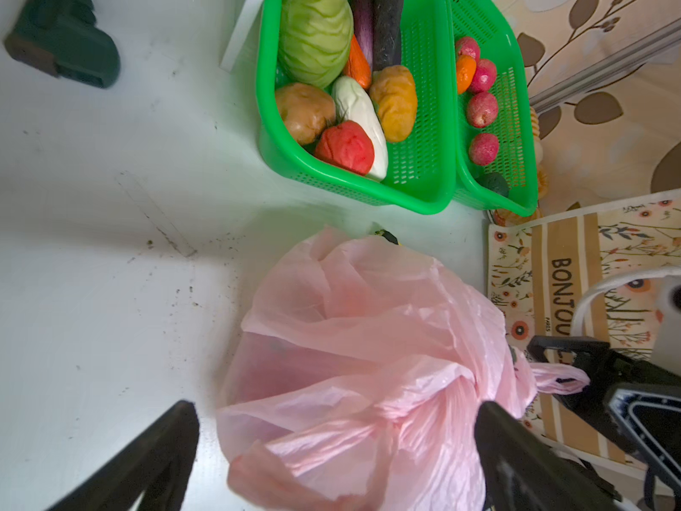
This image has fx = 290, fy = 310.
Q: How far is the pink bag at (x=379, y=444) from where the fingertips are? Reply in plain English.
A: The gap between the jaw tips and the pink bag is about 0.061 metres.
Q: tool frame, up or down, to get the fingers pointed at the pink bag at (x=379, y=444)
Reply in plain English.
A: In gripper coordinates, the vertical direction toward the pink bag at (x=379, y=444) is down.
